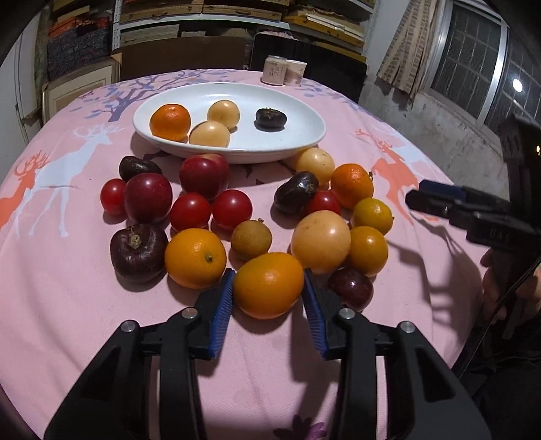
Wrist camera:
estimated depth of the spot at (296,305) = 12 cm
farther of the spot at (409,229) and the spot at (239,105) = The spot at (239,105)
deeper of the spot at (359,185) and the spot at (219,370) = The spot at (359,185)
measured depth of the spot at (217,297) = 9 cm
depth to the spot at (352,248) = 13 cm
